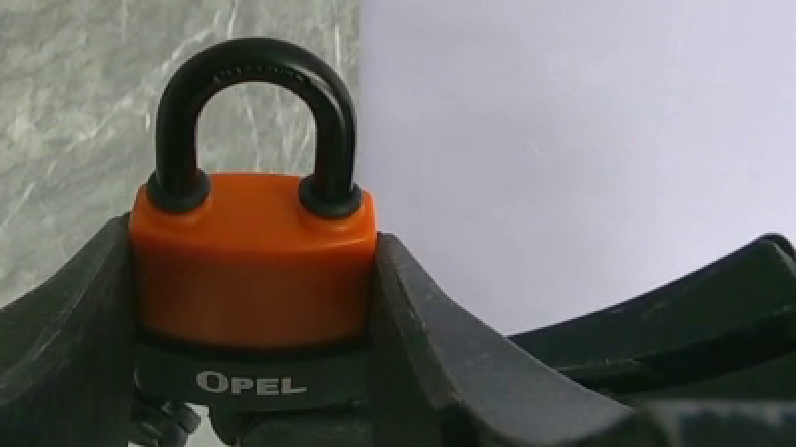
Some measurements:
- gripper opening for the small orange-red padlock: 4.1 centimetres
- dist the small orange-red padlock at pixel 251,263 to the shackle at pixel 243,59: 3.3 centimetres
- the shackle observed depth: 12.3 centimetres
